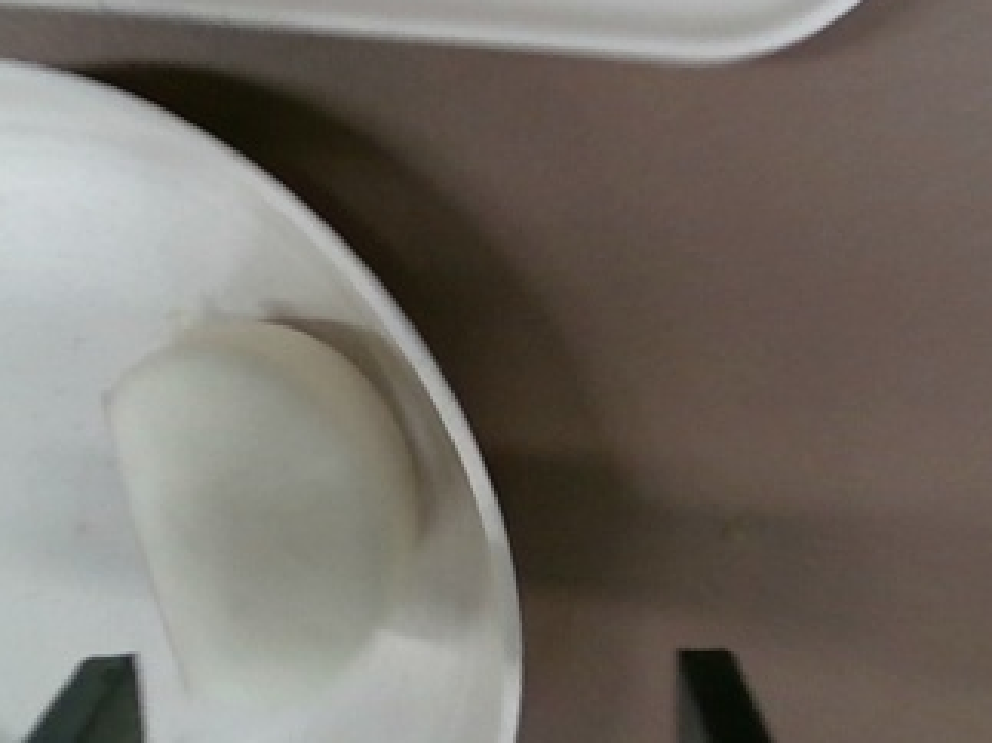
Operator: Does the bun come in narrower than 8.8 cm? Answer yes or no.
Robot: Yes.
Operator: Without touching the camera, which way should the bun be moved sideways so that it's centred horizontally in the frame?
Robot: Right.
